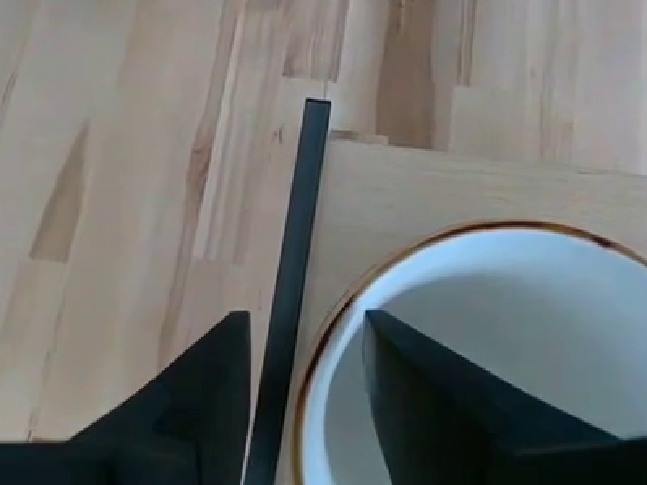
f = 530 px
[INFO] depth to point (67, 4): 42.3 cm.
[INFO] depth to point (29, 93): 40.5 cm.
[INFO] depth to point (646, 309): 12.8 cm.
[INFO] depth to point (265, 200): 39.1 cm.
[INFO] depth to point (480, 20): 42.6 cm.
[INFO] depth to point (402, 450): 8.6 cm.
